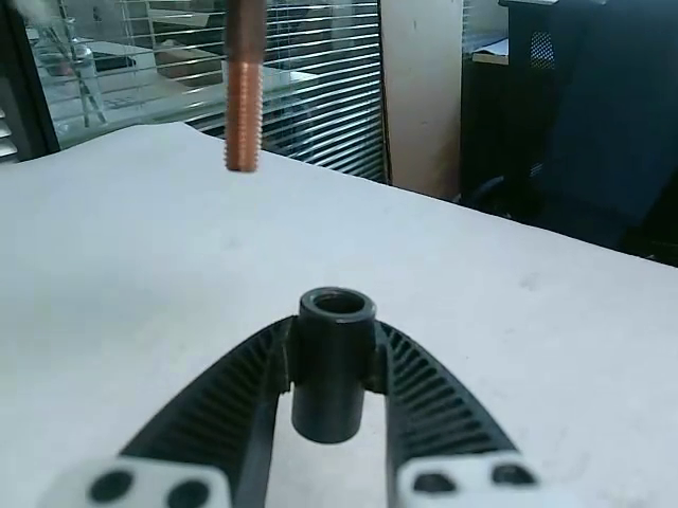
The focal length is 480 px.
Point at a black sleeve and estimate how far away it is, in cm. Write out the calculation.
Pixel: (334, 365)
Endpoints: (337, 288), (337, 442)
Apparent size = 442 − 288 = 154 px
Physical size ≈ 4.2 cm
Distance from the camera = focal length × physical size ÷ apparent size = 480 × 4.2 ÷ 154 = 13.1 cm
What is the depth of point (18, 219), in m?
0.453
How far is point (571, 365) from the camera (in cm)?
29.4
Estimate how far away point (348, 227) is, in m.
0.445
